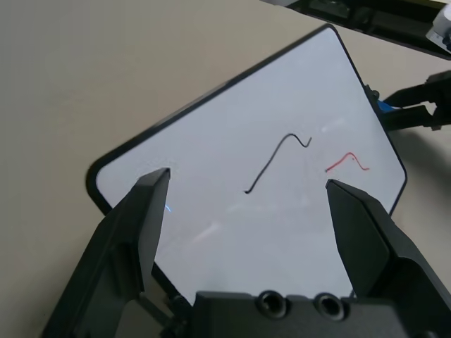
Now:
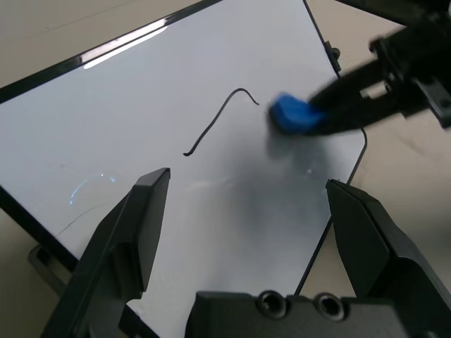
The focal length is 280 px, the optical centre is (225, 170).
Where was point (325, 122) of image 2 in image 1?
moved
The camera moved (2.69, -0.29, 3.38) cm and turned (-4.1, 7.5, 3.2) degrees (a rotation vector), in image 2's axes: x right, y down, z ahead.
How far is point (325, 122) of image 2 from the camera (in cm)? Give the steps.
In image 1: it moved, so can't triangulate
Depth ~ 22.9 cm
